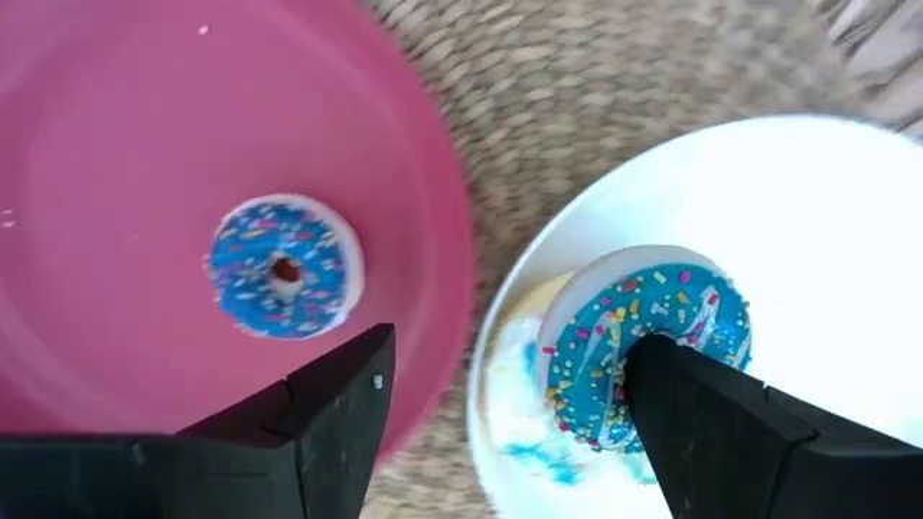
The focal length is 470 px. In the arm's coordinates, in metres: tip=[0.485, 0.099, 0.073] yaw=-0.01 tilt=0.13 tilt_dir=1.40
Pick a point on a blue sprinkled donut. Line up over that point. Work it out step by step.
Blue sprinkled donut: at (596, 353)
Spot straight below the gripper: (494, 295)
Gap right in the image ≈ 0.017 m
Gap up in the image ≈ 0.003 m
Image right, in the arm's axes = (cos(yaw), sin(yaw)) = (cos(-0.01), sin(-0.01)) = (1.000, -0.010)
Image up, in the arm's axes = (-sin(yaw), cos(yaw)) = (0.010, 1.000)
Move = gap right × image right + gap up × image up = 0.017 × (1.000, -0.010) + 0.003 × (0.010, 1.000) = (0.017, 0.003) m
Target = tip + move = (0.485, 0.099) + (0.017, 0.003) = (0.502, 0.102) m
Distance to move = √(0.017² + 0.003²) = 0.017 m
Lined up already (within 0.02 m)? 0.017 < 0.02, so yes
